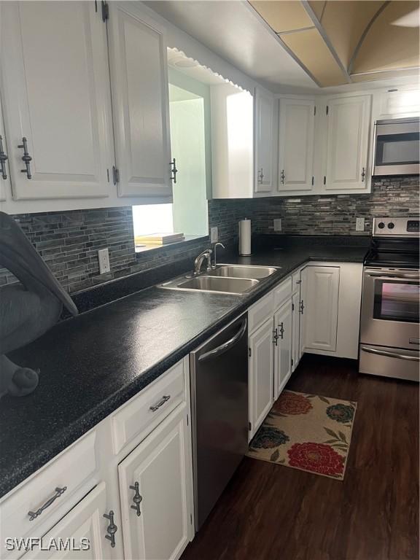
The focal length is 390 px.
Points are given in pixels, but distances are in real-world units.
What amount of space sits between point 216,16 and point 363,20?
0.86m

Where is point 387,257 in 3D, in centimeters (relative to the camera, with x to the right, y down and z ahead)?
(141, -18, 314)

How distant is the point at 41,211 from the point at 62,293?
12.6 inches

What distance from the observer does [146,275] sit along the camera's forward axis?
7.11ft

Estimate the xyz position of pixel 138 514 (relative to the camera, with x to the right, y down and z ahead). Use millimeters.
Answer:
(-211, 690, 1160)

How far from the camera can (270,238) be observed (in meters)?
3.82

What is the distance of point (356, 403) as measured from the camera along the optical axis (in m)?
2.68

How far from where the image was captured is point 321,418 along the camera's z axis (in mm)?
2506

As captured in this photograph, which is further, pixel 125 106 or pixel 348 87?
pixel 348 87

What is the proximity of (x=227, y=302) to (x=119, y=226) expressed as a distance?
0.67 metres

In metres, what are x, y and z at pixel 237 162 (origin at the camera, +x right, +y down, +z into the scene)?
(0.20, -0.85, 2.85)

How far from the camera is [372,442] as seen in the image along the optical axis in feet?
7.39

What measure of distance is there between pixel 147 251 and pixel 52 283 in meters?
1.23

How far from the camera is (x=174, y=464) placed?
1.36m

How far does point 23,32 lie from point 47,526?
125 centimetres

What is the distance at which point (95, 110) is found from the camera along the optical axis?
53.3 inches

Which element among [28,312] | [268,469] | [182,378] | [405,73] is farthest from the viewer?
[405,73]

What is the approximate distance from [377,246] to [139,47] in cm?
263

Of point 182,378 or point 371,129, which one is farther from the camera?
point 371,129

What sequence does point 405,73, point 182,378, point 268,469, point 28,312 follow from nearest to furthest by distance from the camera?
point 28,312, point 182,378, point 268,469, point 405,73

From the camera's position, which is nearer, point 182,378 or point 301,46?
point 182,378

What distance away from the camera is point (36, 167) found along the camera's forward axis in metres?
1.14

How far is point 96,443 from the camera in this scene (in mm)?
1004
